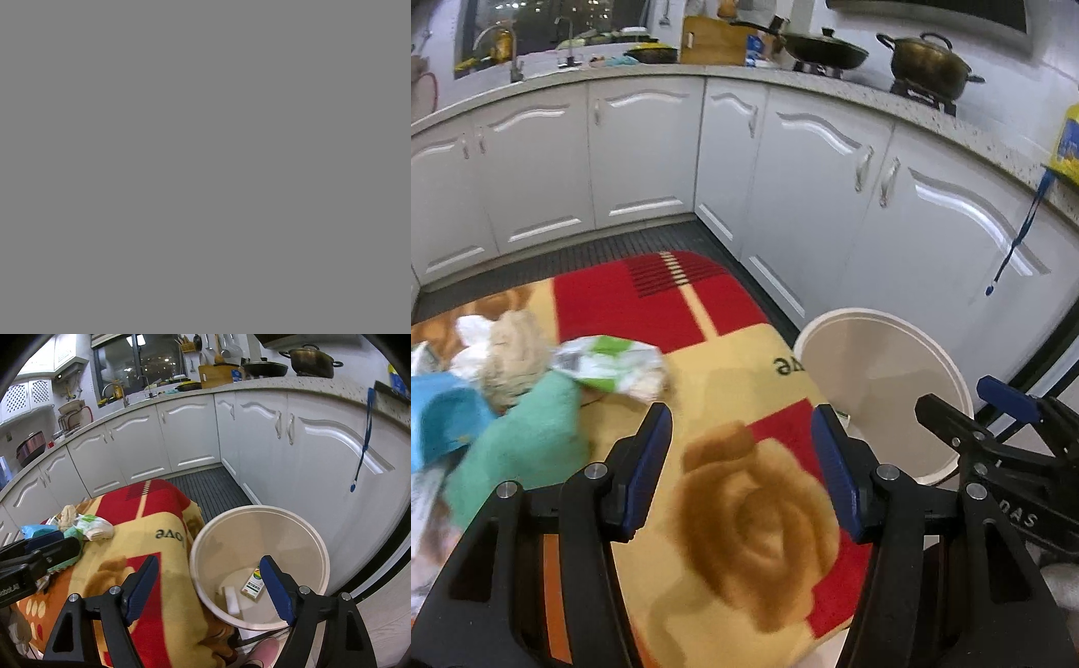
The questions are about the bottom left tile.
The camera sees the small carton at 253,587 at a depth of 422mm.
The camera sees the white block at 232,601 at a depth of 375mm.
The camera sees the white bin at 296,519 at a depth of 307mm.
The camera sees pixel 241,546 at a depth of 412mm.
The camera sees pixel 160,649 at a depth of 115mm.
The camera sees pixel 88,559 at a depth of 206mm.
